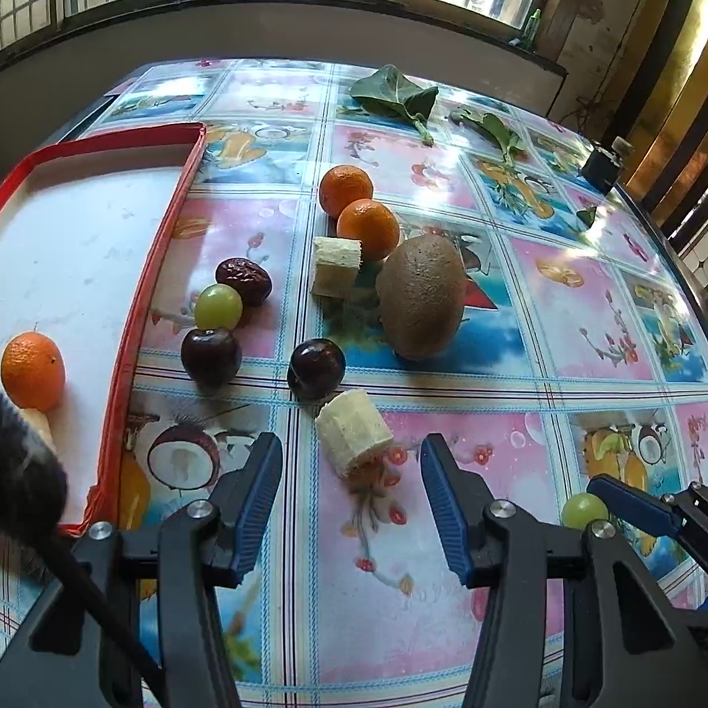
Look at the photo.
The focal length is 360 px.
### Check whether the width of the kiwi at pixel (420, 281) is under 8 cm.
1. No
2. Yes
2. Yes

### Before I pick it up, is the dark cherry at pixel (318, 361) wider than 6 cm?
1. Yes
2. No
2. No

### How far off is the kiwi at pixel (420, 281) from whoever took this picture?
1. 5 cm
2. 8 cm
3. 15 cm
3. 15 cm

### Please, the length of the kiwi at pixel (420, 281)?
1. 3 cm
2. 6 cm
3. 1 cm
2. 6 cm

